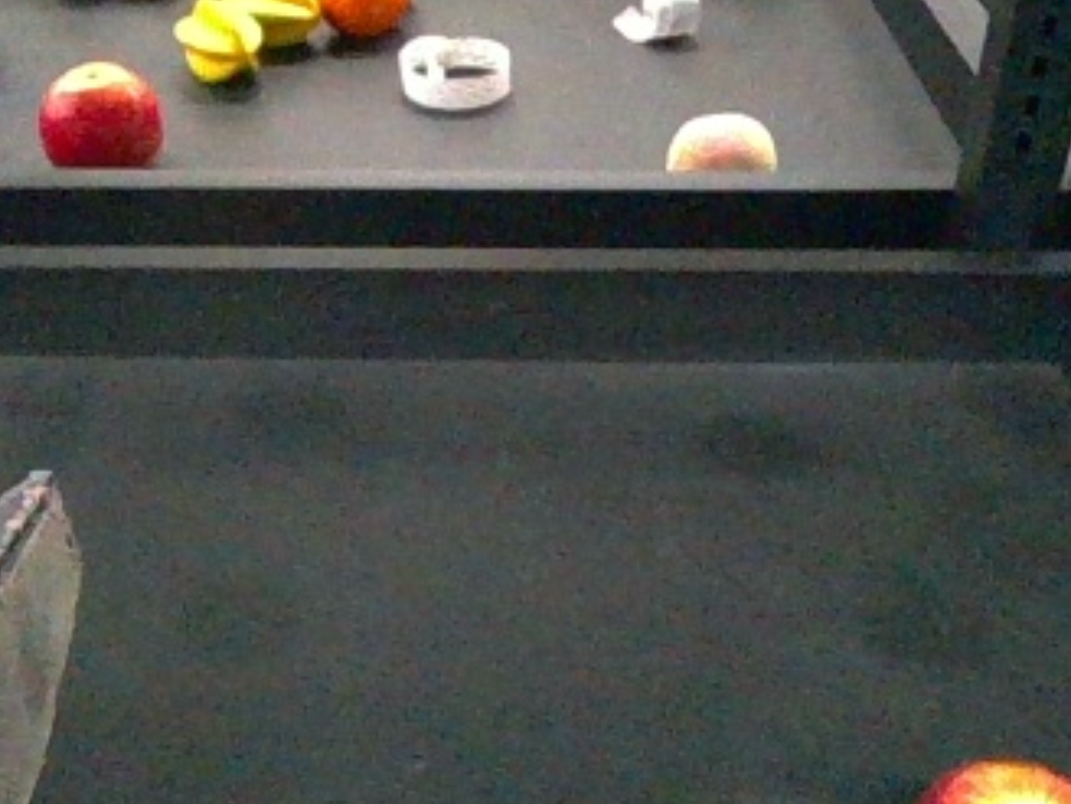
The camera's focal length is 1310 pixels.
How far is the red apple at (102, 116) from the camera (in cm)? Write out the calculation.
True span: about 9.4 cm
Edges: (37, 116), (161, 116)
Apparent span = 161 - 37 = 124 px
Depth = focal length * true span / apparent span = 1310 * 9.4 / 124 = 99.3 cm
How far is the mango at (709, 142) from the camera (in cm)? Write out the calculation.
True span: about 7.4 cm
Edges: (670, 144), (771, 141)
Apparent span = sqrt((771 - 670)^2 + (144 - 141)^2) = 101 px
Depth = focal length * true span / apparent span = 1310 * 7.4 / 101 = 96.0 cm
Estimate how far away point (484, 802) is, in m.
0.556
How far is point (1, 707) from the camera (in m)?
0.086
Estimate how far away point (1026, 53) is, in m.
0.736
